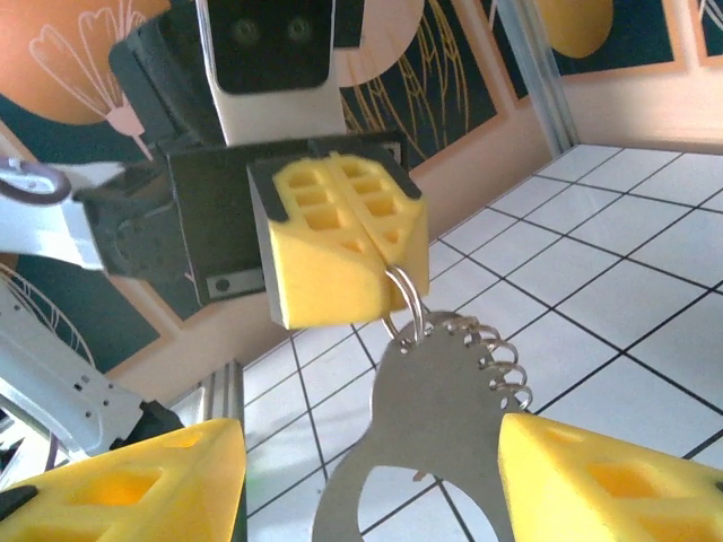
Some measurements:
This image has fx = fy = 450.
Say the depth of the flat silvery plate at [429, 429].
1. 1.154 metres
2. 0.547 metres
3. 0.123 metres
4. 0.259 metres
3. 0.123 metres
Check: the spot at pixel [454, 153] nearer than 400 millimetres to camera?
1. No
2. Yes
1. No
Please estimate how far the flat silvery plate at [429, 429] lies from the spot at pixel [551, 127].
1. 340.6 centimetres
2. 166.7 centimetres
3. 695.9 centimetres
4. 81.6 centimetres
4. 81.6 centimetres
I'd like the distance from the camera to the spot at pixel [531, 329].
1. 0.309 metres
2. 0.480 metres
2. 0.480 metres
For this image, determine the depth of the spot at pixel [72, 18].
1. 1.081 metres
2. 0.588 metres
2. 0.588 metres
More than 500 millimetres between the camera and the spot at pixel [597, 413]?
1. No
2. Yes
1. No
